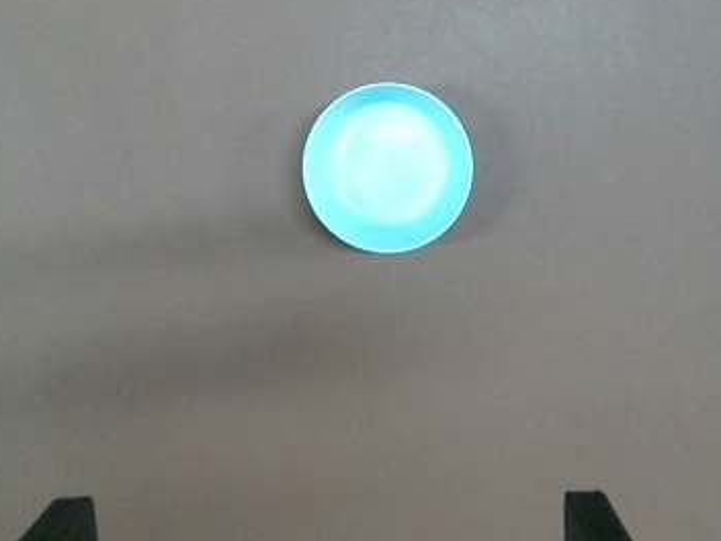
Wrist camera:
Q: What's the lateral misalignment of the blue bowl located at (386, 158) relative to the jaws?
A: Right by 0.016 m.
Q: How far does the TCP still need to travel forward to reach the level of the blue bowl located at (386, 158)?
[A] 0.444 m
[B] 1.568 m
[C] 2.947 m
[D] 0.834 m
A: A
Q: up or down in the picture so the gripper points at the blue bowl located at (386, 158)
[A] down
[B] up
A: B
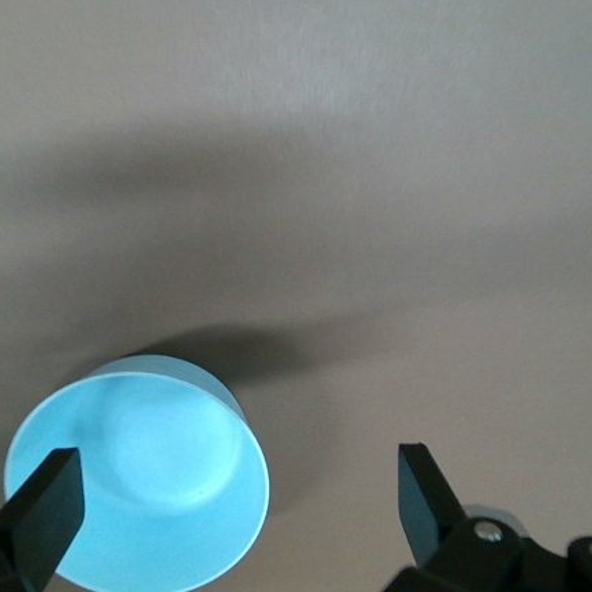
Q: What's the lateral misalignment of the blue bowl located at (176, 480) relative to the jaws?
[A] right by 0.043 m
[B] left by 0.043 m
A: B
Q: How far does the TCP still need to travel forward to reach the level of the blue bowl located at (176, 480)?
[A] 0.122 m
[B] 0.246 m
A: A
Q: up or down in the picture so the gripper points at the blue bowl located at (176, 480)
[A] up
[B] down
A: B
